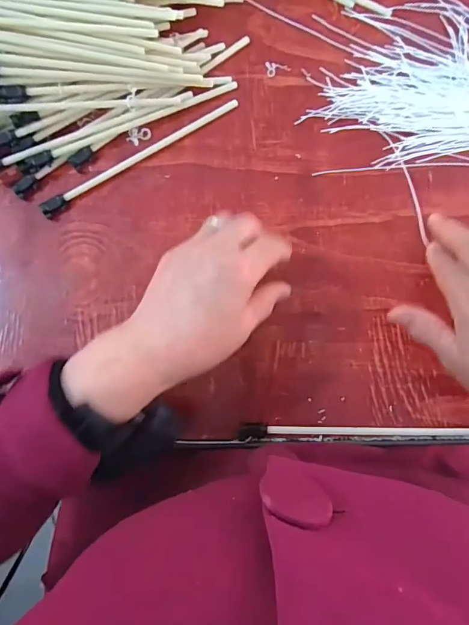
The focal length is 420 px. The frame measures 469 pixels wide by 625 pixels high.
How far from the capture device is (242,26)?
38.9 cm

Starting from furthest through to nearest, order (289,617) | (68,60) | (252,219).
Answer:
(68,60)
(252,219)
(289,617)

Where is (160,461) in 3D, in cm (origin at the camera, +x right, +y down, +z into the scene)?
(-5.9, 11.8, 32.9)

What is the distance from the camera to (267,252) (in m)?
0.287

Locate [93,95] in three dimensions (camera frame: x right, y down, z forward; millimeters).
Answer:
(-124, -191, 364)

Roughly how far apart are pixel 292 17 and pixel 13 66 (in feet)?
0.828

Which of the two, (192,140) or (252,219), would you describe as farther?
(192,140)

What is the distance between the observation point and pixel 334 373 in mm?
354

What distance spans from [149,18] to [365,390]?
36.5 cm

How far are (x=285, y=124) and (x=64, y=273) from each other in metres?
0.239

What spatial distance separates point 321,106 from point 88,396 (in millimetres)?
315

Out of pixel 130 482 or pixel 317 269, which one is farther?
pixel 317 269

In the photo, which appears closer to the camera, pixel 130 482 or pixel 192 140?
pixel 130 482

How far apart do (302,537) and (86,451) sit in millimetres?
136

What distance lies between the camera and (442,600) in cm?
16.1

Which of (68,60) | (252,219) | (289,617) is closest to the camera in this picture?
(289,617)

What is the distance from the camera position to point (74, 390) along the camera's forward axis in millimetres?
245

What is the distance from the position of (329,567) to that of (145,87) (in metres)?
0.382

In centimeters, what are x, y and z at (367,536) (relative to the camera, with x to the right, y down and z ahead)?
(6.3, 10.7, 19.7)

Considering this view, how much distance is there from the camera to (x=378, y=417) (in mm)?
349

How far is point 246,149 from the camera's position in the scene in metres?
0.377

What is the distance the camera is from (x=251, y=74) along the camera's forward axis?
384 millimetres

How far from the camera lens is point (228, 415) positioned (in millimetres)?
352
